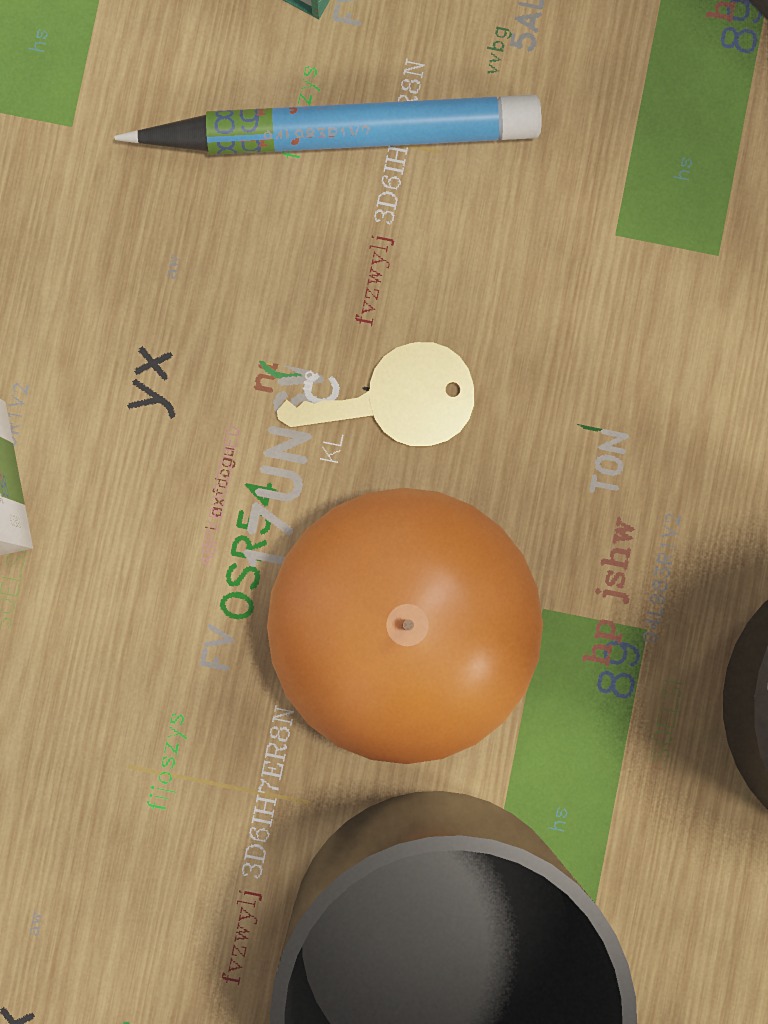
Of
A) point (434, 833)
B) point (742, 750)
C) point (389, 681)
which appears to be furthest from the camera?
point (742, 750)

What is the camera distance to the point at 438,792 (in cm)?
47.8

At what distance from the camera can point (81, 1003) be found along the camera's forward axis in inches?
18.84

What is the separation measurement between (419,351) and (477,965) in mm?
160

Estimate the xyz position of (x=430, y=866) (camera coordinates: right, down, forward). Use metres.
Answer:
(0.012, 0.092, 0.477)

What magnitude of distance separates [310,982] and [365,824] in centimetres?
5.7

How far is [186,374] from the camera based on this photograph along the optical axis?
1.604 feet

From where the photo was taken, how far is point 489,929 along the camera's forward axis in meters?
0.48

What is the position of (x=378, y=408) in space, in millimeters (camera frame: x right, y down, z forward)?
(-1, -27, 485)

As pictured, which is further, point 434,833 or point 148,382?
point 148,382

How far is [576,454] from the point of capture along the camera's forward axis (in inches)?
19.24

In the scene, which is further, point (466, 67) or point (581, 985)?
point (466, 67)

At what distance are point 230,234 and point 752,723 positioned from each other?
0.19m

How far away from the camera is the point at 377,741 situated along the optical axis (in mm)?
434

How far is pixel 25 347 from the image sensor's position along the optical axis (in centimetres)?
48.9

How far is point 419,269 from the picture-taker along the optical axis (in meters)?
0.49

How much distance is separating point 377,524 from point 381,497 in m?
0.01
